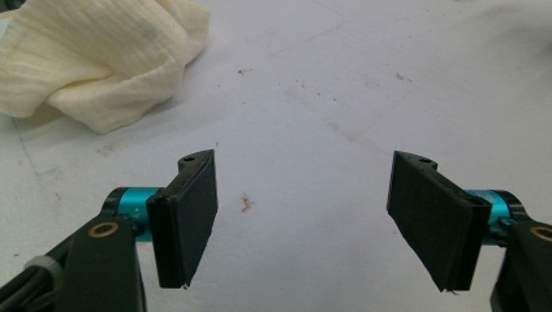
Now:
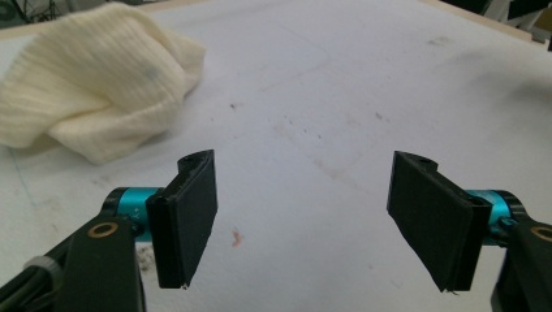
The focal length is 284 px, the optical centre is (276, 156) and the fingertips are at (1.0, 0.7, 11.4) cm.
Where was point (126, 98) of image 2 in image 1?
[126, 63]
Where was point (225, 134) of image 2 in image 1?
[233, 100]
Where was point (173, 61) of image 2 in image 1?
[173, 21]
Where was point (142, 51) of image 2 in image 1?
[140, 10]
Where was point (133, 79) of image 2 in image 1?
[132, 42]
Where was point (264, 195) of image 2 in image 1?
[276, 160]
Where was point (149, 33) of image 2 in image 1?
out of view
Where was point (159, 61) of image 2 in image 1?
[158, 21]
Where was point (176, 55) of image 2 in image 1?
[177, 17]
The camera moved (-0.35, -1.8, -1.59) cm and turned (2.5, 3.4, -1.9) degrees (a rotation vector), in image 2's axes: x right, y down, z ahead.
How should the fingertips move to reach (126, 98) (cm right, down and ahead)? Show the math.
Same point in image 1: (126, 63)
Lens distortion: small
With the camera's turn undone = (126, 63) rotated by (-2.5, -3.4, 1.9) degrees = (109, 68)
Shift in y = 68 - 98 = -30 px
Pixels from centre = 68 - 156 = -88 px
Depth = (focal length * move down - pixels from centre * move ahead) / shift = (284 * (-1.8) - (-88) * (-1.59)) / (-30) = (-511.2 - 139.92) / (-30) = -651.12 / (-30) = 21.7 cm
Right of the camera ≈ -11.6 cm
Down from the camera ≈ -4.5 cm
From the fingertips = (right, down, depth) - fingertips = (-11.6, -4.5, 21.7) - (1.0, 0.7, 11.4) = (-12.6, -5.2, 10.3) cm
Would closing now pinch that exact spot? no
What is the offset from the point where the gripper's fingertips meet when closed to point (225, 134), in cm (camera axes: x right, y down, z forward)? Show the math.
Same point in image 1: (233, 100)
Lens distortion: small
With the camera's turn undone = (233, 100) rotated by (-2.5, -3.4, 1.9) degrees = (218, 111)
Shift in y = 111 - 134 = -23 px
Pixels from centre = 111 - 156 = -45 px
Depth = (focal length * move down - pixels from centre * move ahead) / shift = (284 * (-1.8) - (-45) * (-1.59)) / (-23) = (-511.2 - 71.55) / (-23) = -582.75 / (-23) = 25.3 cm
Right of the camera = (x - centre x) * depth / focal length = (225 - 276) * 25.3 / 284 = -4.5 cm
Down from the camera = (y - centre y) * depth / focal length = (134 - 156) * 25.3 / 284 = -2.0 cm
From the fingertips = (right, down, depth) - fingertips = (-4.5, -2.0, 25.3) - (1.0, 0.7, 11.4) = (-5.5, -2.7, 13.9) cm
Would closing now pinch that exact spot? no
